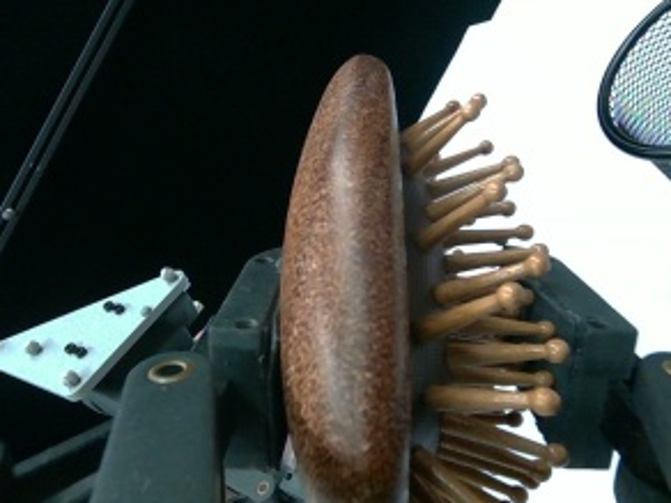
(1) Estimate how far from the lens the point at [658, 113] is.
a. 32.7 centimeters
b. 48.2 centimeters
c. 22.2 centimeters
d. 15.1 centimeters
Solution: c. 22.2 centimeters
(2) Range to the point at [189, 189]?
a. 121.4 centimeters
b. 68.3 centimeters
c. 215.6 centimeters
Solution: a. 121.4 centimeters
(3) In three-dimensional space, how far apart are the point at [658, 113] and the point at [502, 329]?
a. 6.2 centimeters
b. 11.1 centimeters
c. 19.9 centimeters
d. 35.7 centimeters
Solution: c. 19.9 centimeters
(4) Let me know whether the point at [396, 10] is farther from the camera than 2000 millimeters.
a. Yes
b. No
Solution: b. No
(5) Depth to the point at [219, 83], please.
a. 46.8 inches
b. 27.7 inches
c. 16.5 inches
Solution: a. 46.8 inches
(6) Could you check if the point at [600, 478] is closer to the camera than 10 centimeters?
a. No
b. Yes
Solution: a. No
